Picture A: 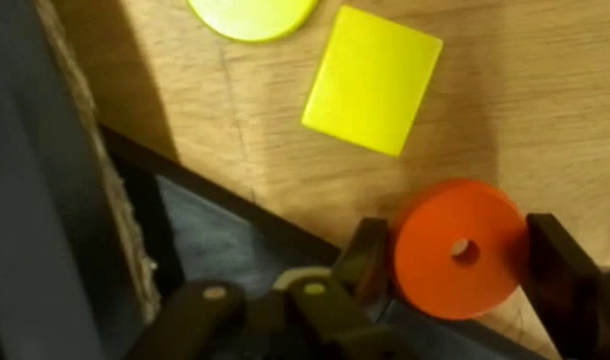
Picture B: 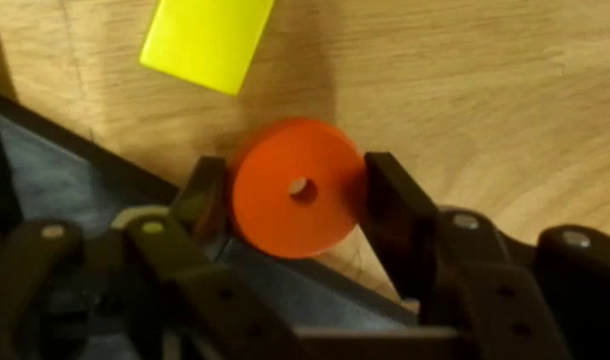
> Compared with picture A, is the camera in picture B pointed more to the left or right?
right
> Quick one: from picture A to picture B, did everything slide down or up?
up
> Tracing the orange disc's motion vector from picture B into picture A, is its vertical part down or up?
down
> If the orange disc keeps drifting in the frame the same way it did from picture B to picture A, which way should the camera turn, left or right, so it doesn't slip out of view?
right
